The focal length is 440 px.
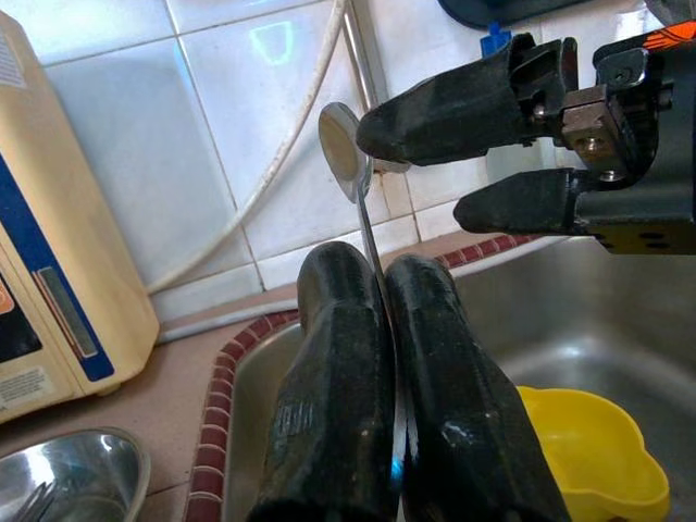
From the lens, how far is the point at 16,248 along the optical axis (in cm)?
27.6

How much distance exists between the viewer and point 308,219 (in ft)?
1.576

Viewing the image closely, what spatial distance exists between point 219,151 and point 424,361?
0.428 metres

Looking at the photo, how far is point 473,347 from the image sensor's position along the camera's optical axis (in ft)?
0.221

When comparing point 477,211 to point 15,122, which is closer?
point 477,211

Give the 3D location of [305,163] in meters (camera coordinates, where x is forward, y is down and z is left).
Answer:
(0.466, -0.104, 0.051)

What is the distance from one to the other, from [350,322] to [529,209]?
0.142m

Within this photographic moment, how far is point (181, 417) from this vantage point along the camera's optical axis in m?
0.295

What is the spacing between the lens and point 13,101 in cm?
27.4

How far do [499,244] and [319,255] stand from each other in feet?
1.281

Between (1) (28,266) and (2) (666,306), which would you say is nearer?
(1) (28,266)

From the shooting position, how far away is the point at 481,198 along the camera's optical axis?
0.199 m

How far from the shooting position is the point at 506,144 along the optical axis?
0.133 meters

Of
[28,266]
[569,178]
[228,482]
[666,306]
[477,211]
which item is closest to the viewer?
[569,178]

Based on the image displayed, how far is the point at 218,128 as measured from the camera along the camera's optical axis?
0.442 m

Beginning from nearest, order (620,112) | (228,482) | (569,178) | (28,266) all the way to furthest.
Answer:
1. (620,112)
2. (569,178)
3. (228,482)
4. (28,266)

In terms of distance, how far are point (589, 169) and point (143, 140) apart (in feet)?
1.367

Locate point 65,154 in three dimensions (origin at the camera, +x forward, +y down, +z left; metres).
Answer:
(0.326, -0.080, 0.217)

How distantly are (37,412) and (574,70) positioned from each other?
412 mm

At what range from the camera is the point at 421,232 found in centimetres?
51.3

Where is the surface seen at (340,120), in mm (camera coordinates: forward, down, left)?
(194, -63, 5)

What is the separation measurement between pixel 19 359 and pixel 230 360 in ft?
0.470

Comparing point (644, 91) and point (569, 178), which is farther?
point (569, 178)
